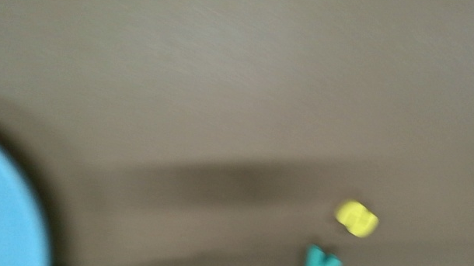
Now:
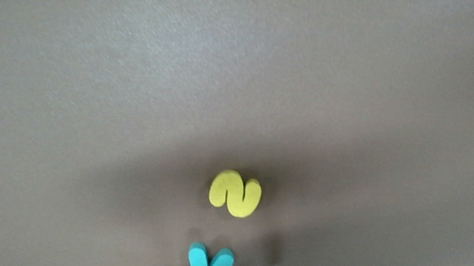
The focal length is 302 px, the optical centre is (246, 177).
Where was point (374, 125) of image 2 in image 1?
[461, 195]
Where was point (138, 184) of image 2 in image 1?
[290, 195]
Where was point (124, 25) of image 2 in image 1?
[320, 86]
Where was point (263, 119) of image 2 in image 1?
[388, 172]
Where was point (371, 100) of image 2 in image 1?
[464, 177]
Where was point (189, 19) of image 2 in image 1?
[364, 93]
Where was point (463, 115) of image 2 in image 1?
out of view
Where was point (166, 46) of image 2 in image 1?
[342, 107]
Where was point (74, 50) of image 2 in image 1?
[281, 93]
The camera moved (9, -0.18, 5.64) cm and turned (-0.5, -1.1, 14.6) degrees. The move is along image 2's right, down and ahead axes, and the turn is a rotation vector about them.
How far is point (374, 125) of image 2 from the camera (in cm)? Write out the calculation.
In image 1: (461, 195)
Lens distortion: small
Corrected for the turn = (461, 195) rotated by (0.5, 1.1, -14.6) degrees = (467, 136)
Shift in x = 467 − 374 = 93 px
Pixels from centre = 467 − 246 = 221 px
Depth = (focal length × move right − pixels from centre × move ahead) ÷ shift = (302 × 9 − 221 × 5.64) ÷ 93 = (2718 − 1246.44) ÷ 93 = 1471.56 ÷ 93 = 15.8 cm
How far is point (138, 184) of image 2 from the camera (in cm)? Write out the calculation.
In image 1: (290, 195)
Lens distortion: small
Corrected for the turn = (290, 195) rotated by (0.5, 1.1, -14.6) degrees = (299, 180)
Shift in x = 299 − 138 = 161 px
Pixels from centre = 299 − 246 = 53 px
Depth = (focal length × move right − pixels from centre × move ahead) ÷ shift = (302 × 9 − 53 × 5.64) ÷ 161 = (2718 − 298.92) ÷ 161 = 2419.08 ÷ 161 = 15.0 cm
